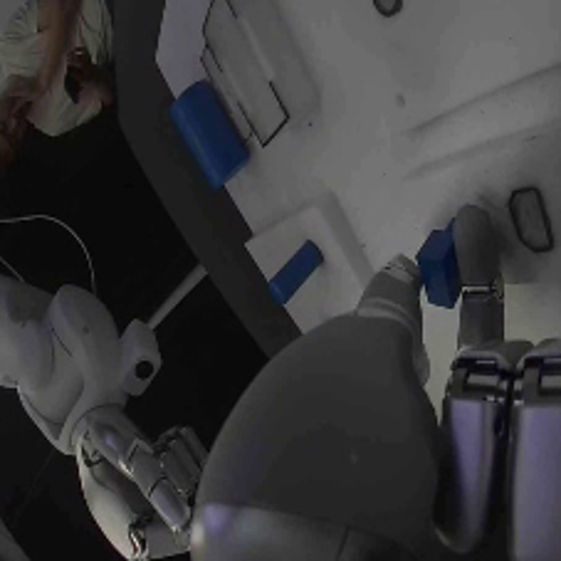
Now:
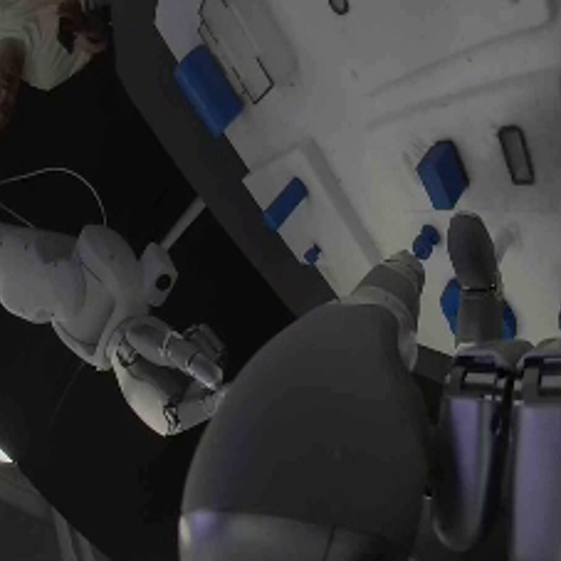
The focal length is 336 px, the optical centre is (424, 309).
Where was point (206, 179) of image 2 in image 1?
[207, 242]
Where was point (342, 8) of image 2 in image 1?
[391, 7]
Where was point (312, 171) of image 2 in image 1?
[330, 234]
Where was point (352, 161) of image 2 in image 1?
[383, 222]
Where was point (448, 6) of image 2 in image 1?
out of view
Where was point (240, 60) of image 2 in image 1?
[249, 89]
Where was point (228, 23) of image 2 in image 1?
[236, 40]
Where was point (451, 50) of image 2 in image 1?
[552, 58]
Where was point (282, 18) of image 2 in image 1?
[304, 36]
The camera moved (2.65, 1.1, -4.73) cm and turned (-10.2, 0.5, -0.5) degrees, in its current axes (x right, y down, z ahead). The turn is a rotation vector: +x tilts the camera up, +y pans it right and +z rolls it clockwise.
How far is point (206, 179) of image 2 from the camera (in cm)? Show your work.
Match in image 1: (207, 242)
Lens distortion: too large to triangulate
Depth ≈ 48.1 cm
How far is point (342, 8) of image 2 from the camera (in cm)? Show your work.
Match in image 1: (391, 7)
Lens distortion: too large to triangulate
Depth ≈ 12.9 cm
